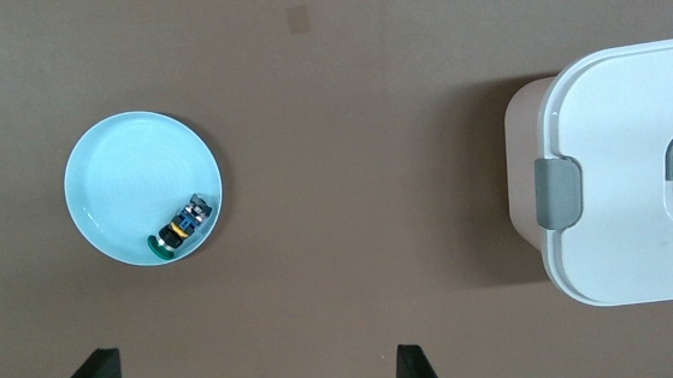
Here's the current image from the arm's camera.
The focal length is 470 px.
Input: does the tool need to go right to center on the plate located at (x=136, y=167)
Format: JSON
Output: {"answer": false}
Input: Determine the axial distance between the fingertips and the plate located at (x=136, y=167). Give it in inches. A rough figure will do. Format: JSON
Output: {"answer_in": 16}
